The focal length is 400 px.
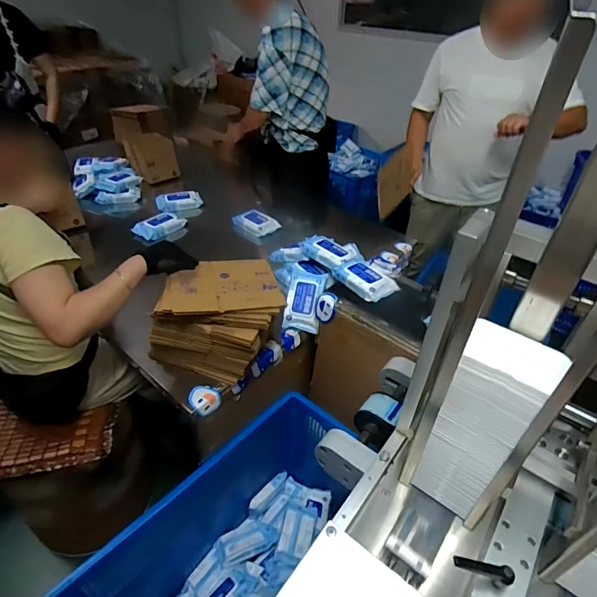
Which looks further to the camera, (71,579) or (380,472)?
(71,579)

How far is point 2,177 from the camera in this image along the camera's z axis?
0.985 m

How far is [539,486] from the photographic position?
53.7cm

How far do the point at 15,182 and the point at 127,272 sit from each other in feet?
1.561

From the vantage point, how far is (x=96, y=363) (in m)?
1.034

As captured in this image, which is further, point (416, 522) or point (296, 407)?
point (296, 407)

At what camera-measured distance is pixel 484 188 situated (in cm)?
155.4

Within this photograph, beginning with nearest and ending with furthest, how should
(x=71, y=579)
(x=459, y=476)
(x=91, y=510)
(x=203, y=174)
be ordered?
(x=459, y=476), (x=71, y=579), (x=91, y=510), (x=203, y=174)

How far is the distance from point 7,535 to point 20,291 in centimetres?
108.9

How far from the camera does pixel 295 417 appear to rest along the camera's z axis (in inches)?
51.15

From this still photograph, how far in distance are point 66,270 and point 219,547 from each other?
950 mm

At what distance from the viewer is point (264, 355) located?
40.48 inches

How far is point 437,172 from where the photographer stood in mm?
1660

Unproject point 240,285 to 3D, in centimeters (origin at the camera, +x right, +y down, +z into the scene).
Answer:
(-13.7, -3.1, 95.3)

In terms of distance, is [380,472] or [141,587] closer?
[380,472]

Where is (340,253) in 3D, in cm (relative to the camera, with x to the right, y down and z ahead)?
(12.7, -13.3, 117.5)

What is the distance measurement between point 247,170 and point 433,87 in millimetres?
849

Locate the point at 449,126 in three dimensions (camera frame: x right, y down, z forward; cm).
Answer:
(59.9, -68.2, 157.6)

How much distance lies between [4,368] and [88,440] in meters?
0.277

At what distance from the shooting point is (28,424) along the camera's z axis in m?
0.994

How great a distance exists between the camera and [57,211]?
1.322 metres

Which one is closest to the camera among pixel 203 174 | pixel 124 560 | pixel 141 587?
pixel 124 560

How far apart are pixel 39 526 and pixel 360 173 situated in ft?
7.919
